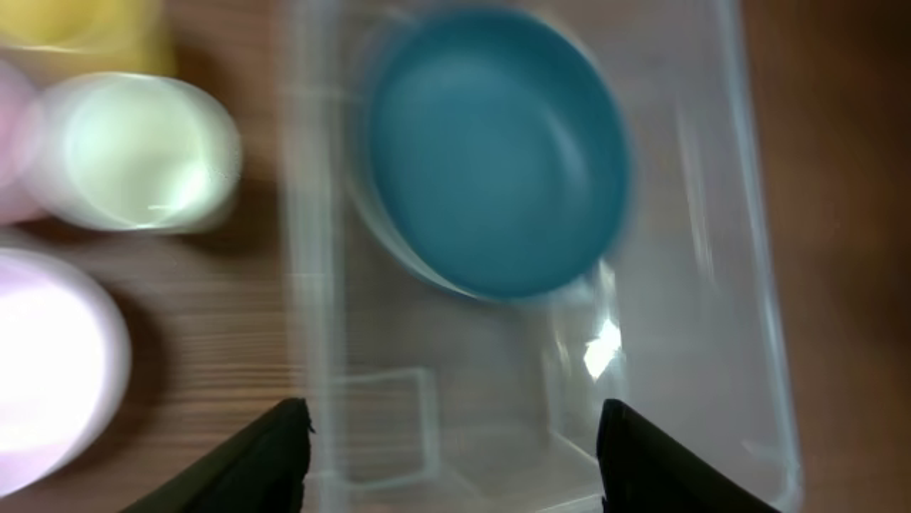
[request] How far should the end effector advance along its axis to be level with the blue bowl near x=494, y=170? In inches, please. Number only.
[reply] 11.0
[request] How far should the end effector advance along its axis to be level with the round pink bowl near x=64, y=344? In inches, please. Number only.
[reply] 5.7
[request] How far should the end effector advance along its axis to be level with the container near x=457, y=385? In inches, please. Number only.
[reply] 7.8
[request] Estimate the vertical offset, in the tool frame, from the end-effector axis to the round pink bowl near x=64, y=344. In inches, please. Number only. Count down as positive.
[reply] 3.5
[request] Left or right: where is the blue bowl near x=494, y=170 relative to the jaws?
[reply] right
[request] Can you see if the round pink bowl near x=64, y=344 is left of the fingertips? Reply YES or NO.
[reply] YES
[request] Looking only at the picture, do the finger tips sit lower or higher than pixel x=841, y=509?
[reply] higher
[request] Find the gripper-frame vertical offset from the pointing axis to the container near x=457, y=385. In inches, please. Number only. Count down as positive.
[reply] 6.5
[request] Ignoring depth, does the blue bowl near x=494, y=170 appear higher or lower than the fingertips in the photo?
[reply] higher
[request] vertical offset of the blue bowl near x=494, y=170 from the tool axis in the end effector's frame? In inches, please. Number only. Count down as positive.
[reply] 1.0
